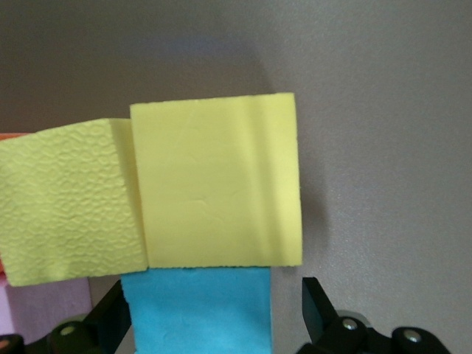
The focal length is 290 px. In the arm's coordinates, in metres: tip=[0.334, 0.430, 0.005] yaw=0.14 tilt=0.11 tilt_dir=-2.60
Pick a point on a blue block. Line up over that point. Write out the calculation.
Blue block: at (200, 310)
Where the gripper would land: (218, 282)
Offset right in the image ≈ 0.001 m
Offset up in the image ≈ 0.017 m, after correcting for the viewing angle (in raw pixels, the point is below the landing spot)
Image right, in the arm's axes = (cos(yaw), sin(yaw)) = (cos(0.14), sin(0.14)) = (0.990, 0.140)
Image up, in the arm's axes = (-sin(yaw), cos(yaw)) = (-0.140, 0.990)
Move = offset right × image right + offset up × image up = 0.001 × (0.990, 0.140) + 0.017 × (-0.140, 0.990) = (-0.001, 0.017) m
Goal = tip + move = (0.334, 0.430) + (-0.001, 0.017) = (0.333, 0.447) m
Length of the move = √((-0.001)² + 0.017²) = 0.017 m
Lined up to begin with (within 0.02 m)? 0.017 < 0.02, so yes
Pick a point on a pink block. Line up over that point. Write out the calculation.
Pink block: at (32, 310)
Where the gripper would land: (218, 282)
Offset right in the image ≈ -0.082 m
Offset up in the image ≈ 0.004 m
Image right, in the arm's axes = (cos(yaw), sin(yaw)) = (cos(0.14), sin(0.14)) = (0.990, 0.140)
Image up, in the arm's axes = (-sin(yaw), cos(yaw)) = (-0.140, 0.990)
Move = offset right × image right + offset up × image up = -0.082 × (0.990, 0.140) + 0.004 × (-0.140, 0.990) = (-0.082, -0.008) m
Goal = tip + move = (0.334, 0.430) + (-0.082, -0.008) = (0.252, 0.422) m
Length of the move = √((-0.082)² + (-0.008)²) = 0.082 m
Lined up to begin with (within 0.02 m)? 0.082 ≥ 0.02, so no
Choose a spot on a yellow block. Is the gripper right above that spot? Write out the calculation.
Yellow block: at (217, 158)
Where the gripper would land: (218, 282)
Offset right in the image ≈ 0.009 m
Offset up in the image ≈ 0.076 m
Image right, in the arm's axes = (cos(yaw), sin(yaw)) = (cos(0.14), sin(0.14)) = (0.990, 0.140)
Image up, in the arm's axes = (-sin(yaw), cos(yaw)) = (-0.140, 0.990)
Move = offset right × image right + offset up × image up = 0.009 × (0.990, 0.140) + 0.076 × (-0.140, 0.990) = (-0.002, 0.076) m
Goal = tip + move = (0.334, 0.430) + (-0.002, 0.076) = (0.332, 0.506) m
Length of the move = √((-0.002)² + 0.076²) = 0.076 m
Lined up (within 0.02 m)? 0.076 ≥ 0.02, so no
